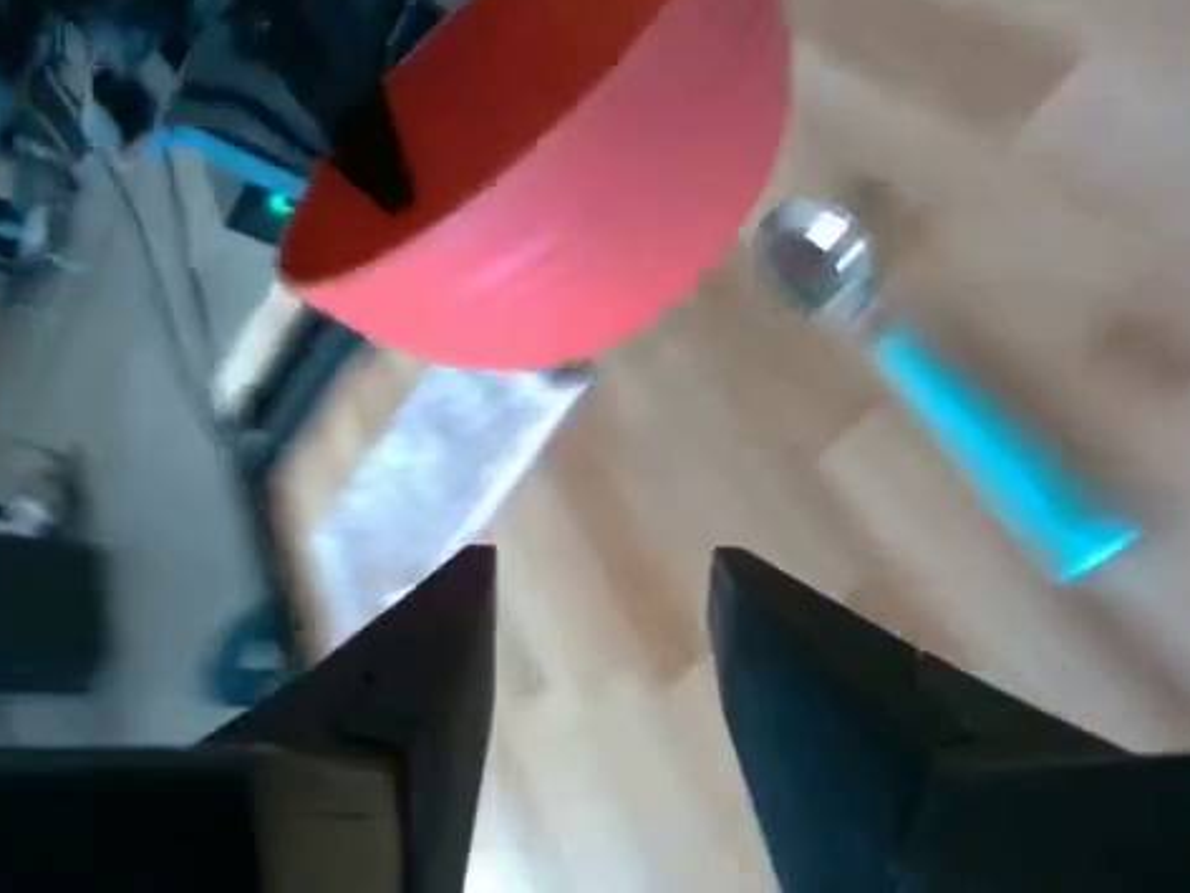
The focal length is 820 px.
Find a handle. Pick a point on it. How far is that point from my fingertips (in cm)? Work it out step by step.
Where the fingertips would meet: pixel (619, 589), depth ≈ 11.0 cm
Handle: pixel (1072, 531), depth ≈ 25.8 cm
Forward = object depth − fingertip depth = 25.8 − 11.0 = 14.8 cm
Right of the fingertips ≈ 15.9 cm
Down from the fingertips ≈ 0.8 cm
Total distance = √(forward² + right² + down²) = √(14.8² + 15.9² + 0.8²) = 21.7 cm
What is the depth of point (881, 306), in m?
0.339
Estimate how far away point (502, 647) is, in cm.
45.0
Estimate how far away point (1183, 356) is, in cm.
26.0
